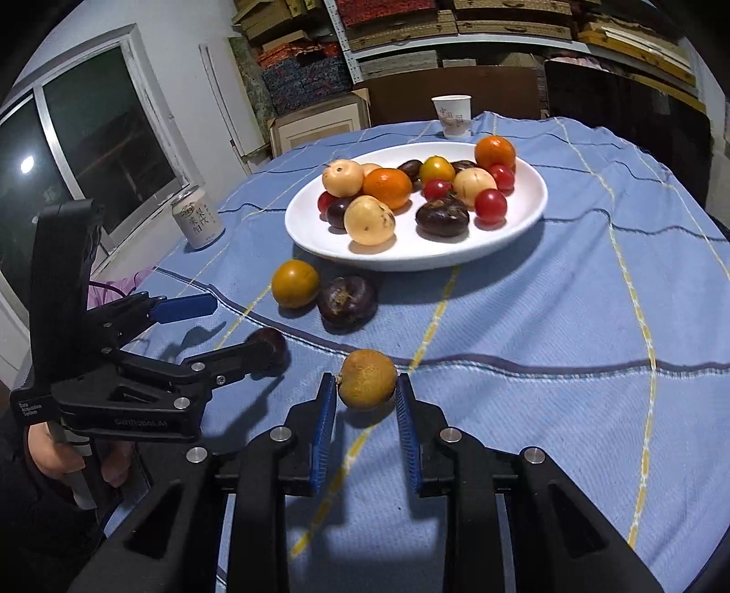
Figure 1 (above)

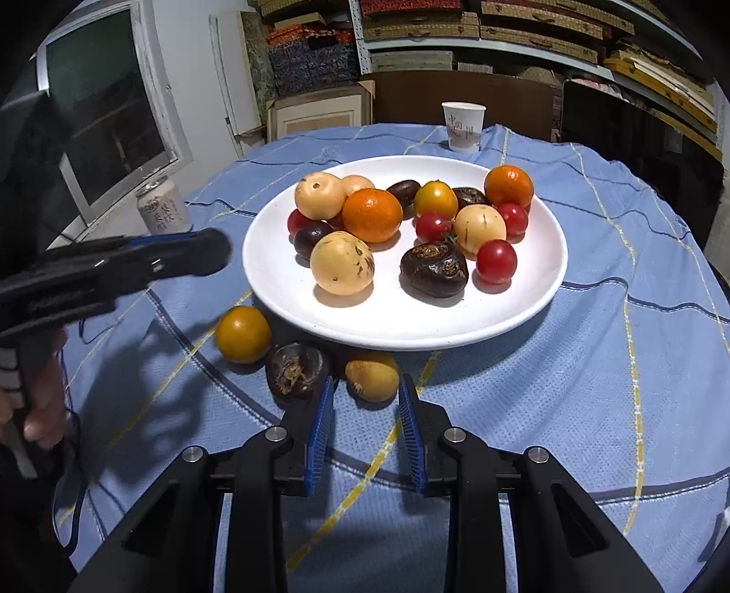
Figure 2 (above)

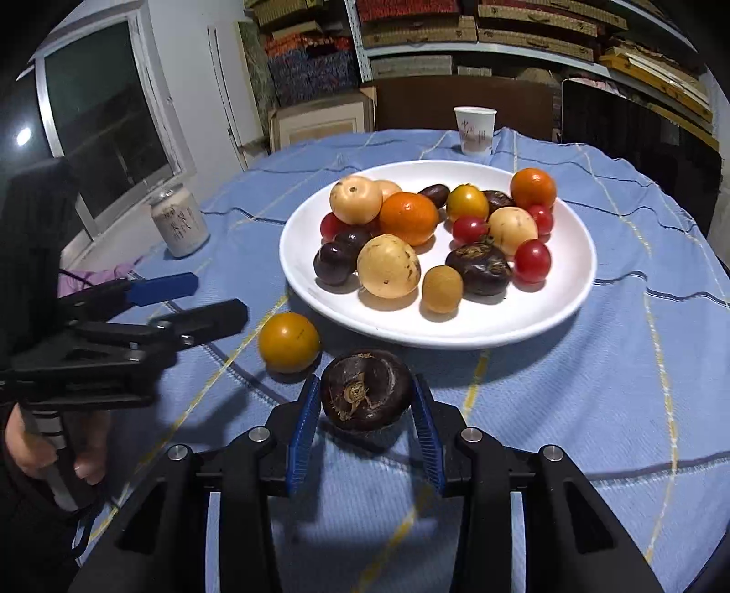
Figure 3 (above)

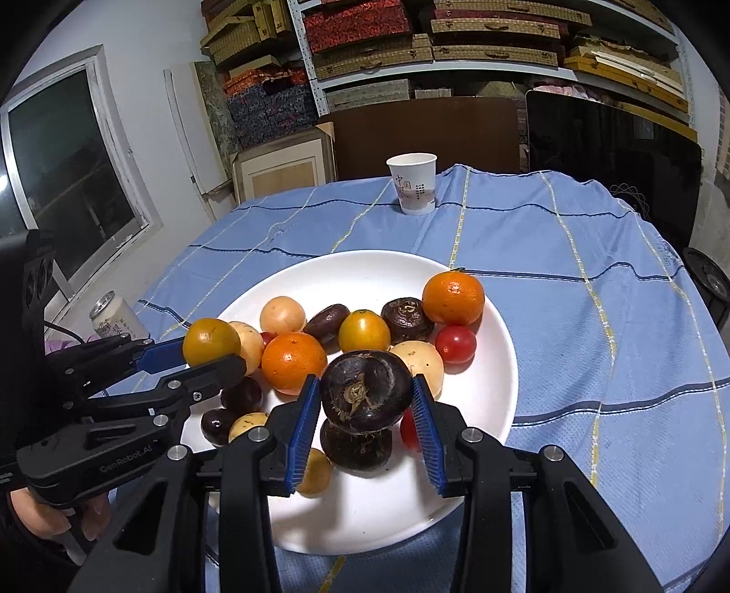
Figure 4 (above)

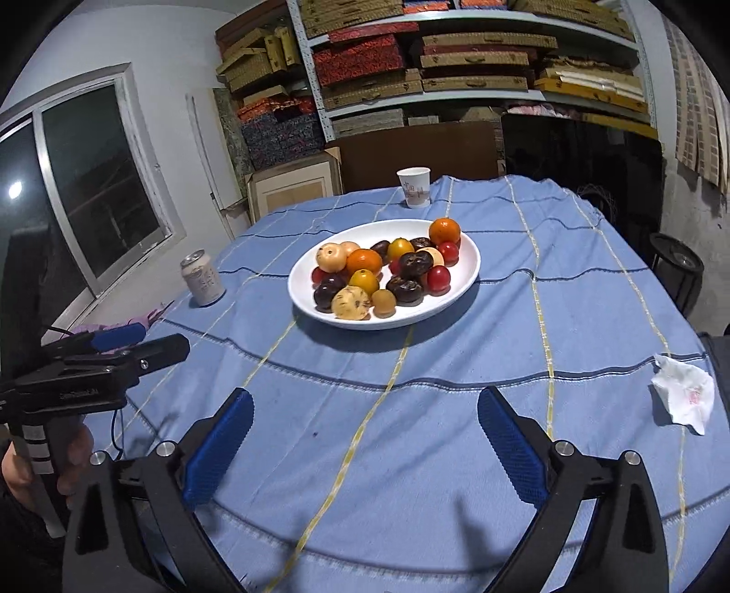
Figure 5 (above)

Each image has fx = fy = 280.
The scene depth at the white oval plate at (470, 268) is 331 mm.
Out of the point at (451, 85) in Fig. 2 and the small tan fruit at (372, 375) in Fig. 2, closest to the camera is the small tan fruit at (372, 375) in Fig. 2.
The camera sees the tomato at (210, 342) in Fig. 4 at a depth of 142 mm.
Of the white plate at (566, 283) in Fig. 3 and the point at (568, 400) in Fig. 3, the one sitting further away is the white plate at (566, 283) in Fig. 3.
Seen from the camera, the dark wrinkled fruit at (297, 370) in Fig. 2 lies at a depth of 144 mm.
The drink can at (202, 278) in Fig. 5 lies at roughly 429 mm from the camera.
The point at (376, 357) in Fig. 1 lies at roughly 130 mm from the camera.
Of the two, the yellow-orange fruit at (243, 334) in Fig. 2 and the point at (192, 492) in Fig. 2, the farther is the yellow-orange fruit at (243, 334) in Fig. 2.
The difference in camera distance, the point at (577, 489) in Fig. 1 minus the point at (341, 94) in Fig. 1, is -1140 mm.
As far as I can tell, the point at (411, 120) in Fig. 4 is 989 mm from the camera.
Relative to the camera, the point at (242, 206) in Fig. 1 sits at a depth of 423 mm.
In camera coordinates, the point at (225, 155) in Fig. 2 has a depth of 1216 mm.
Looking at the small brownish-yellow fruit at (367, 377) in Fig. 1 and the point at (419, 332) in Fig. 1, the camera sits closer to the small brownish-yellow fruit at (367, 377) in Fig. 1.
